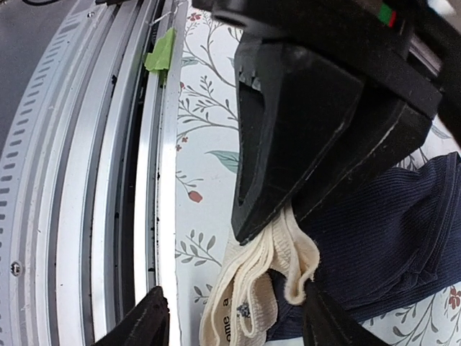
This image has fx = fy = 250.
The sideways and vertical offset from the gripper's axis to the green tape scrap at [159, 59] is 0.067 metres to the left and 0.094 metres up.
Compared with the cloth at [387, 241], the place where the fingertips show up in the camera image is lower.
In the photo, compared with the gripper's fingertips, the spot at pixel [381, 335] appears lower.
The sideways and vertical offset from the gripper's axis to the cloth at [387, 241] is 0.082 metres to the right and 0.007 metres up.
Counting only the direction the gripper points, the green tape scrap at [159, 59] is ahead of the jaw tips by 0.166 metres.
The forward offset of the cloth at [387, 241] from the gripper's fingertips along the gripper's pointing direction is 0.020 metres.
